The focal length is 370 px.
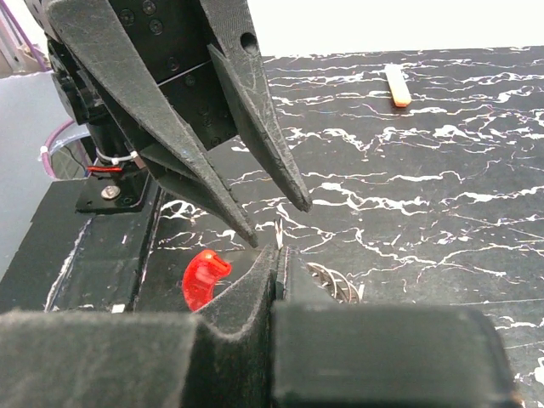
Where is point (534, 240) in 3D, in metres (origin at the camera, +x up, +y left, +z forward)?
(-0.036, -0.255, 0.337)

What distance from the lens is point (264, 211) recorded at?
38.9 centimetres

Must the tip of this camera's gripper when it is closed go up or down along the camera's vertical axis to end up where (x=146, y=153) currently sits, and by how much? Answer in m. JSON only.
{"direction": "up", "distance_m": 0.044}

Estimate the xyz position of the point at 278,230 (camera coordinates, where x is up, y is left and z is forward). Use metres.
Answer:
(-0.026, -0.007, 0.360)

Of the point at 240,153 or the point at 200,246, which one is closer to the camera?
the point at 200,246

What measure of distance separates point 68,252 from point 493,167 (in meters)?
0.466

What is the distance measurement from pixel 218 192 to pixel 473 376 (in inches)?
5.46

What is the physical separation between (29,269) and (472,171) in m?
0.471

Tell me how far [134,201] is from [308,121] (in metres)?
0.247

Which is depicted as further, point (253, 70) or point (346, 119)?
point (346, 119)

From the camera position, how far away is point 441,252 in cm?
33.6

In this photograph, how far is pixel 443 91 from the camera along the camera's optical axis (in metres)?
0.543

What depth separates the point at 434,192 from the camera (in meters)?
0.392

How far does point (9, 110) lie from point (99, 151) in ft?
0.806

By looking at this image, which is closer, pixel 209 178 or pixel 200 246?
pixel 209 178

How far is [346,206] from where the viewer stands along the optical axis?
38.6 cm

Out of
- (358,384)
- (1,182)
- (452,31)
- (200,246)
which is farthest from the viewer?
(452,31)

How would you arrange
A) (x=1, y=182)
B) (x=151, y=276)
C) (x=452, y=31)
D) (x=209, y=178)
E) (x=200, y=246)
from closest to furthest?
(x=209, y=178) < (x=151, y=276) < (x=200, y=246) < (x=1, y=182) < (x=452, y=31)

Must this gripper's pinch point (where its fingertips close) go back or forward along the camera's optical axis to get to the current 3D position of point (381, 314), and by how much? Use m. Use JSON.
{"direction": "back", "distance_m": 0.116}

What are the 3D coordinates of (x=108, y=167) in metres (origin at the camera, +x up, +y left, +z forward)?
(0.042, 0.187, 0.436)

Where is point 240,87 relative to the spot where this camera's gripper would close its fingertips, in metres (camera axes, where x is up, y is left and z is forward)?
(0.071, 0.017, 0.015)

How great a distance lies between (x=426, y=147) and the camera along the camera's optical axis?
44.9cm

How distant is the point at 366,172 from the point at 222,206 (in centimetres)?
29.3

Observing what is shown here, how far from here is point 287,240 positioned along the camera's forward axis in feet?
1.181

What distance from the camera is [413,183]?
0.404 meters

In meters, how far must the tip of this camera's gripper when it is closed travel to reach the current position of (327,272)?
0.189

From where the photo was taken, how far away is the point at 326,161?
44.1 centimetres
